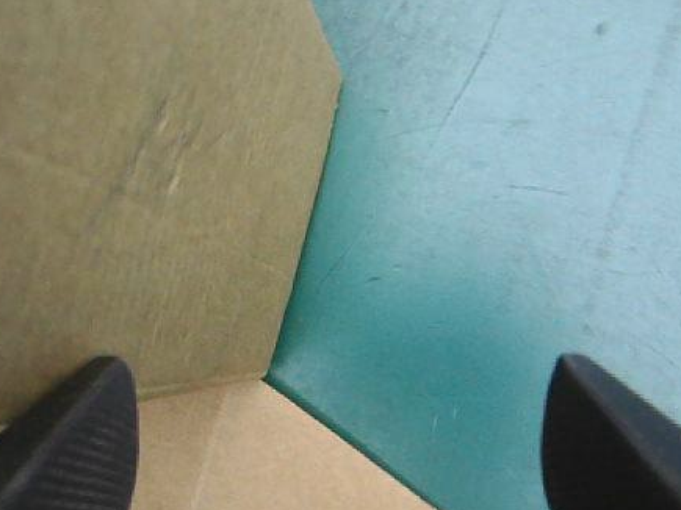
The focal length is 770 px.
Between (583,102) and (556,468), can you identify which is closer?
(556,468)

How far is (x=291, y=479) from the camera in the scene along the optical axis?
25.1cm

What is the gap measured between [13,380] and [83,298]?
0.056 ft

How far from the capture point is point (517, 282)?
24.7 centimetres

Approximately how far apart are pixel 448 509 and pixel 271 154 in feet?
0.417

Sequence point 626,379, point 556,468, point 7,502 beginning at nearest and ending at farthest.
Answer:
1. point 7,502
2. point 556,468
3. point 626,379

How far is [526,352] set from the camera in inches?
9.67

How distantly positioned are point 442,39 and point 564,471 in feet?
0.563

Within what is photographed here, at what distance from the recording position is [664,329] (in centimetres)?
24.1

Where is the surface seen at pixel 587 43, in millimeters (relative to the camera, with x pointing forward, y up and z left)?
(246, 68, -79)

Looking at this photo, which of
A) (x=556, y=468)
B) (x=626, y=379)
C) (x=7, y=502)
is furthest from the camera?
(x=626, y=379)

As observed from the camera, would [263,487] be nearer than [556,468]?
No

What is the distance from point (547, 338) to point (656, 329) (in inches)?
1.28

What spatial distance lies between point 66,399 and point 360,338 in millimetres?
155

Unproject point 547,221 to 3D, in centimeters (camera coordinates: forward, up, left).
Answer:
(24.6, 1.1, -6.5)

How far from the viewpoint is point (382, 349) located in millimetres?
251

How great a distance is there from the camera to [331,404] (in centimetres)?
25.2

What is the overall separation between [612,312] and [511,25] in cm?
9.7

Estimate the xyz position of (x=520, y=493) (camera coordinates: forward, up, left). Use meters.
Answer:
(0.244, -0.073, -0.055)

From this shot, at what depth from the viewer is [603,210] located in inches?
9.61

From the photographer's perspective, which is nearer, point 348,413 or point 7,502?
point 7,502

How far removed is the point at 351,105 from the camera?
255mm

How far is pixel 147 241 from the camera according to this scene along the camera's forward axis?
13.6 centimetres
